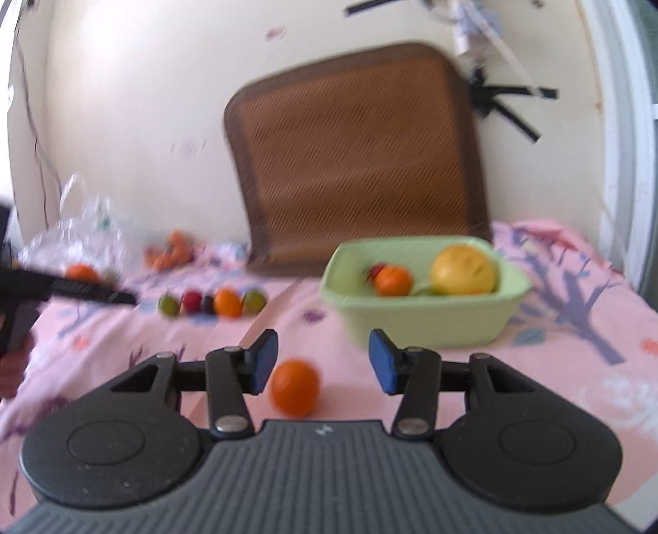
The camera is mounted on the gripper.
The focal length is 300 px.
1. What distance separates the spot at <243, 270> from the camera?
47.6 cm
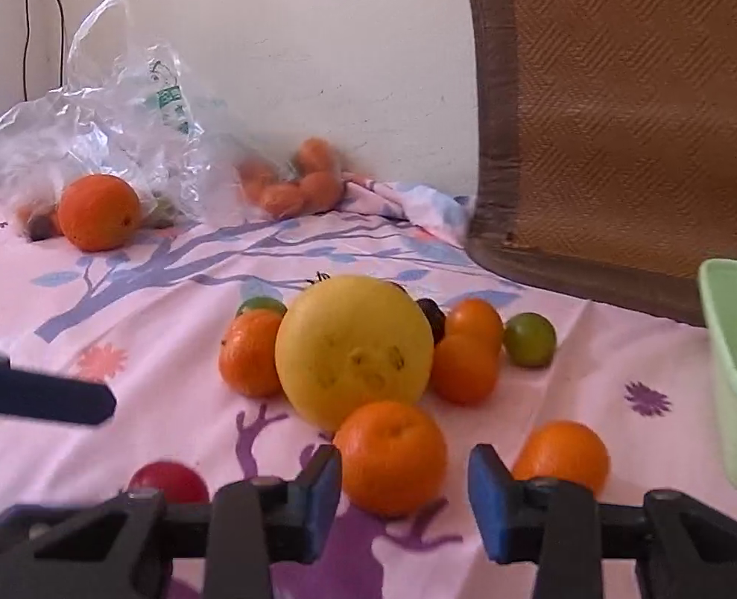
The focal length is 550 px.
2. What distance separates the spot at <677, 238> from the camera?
38.4 cm
